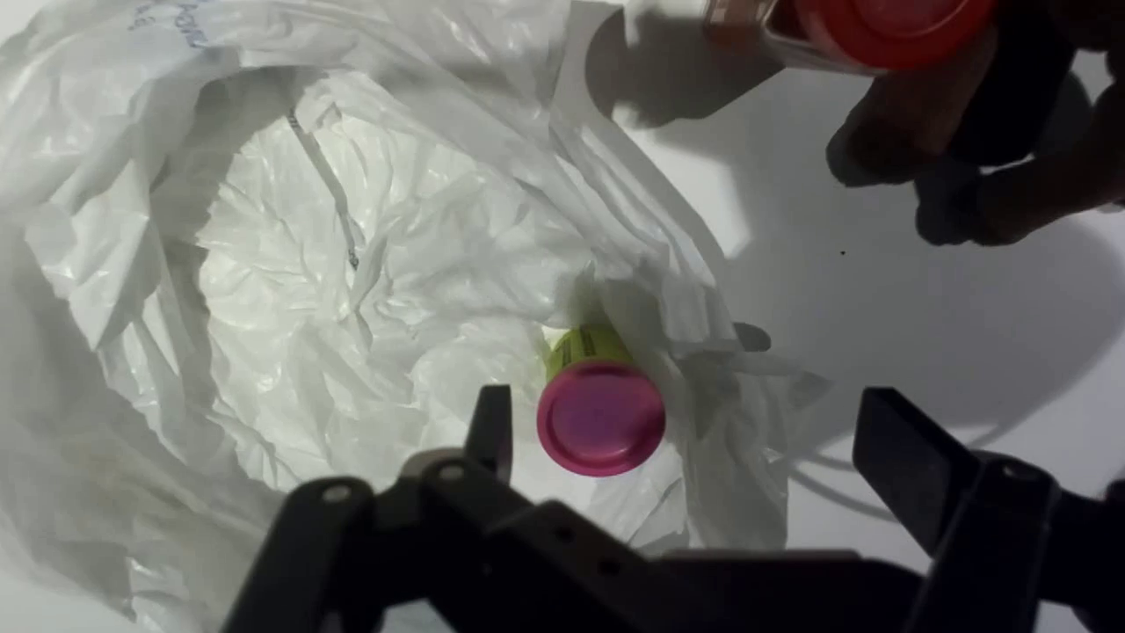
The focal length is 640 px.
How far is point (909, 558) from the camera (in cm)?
35.9
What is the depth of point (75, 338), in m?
0.25
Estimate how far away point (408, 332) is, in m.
0.28
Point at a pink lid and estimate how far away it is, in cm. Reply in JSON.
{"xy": [602, 420], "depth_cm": 25.5}
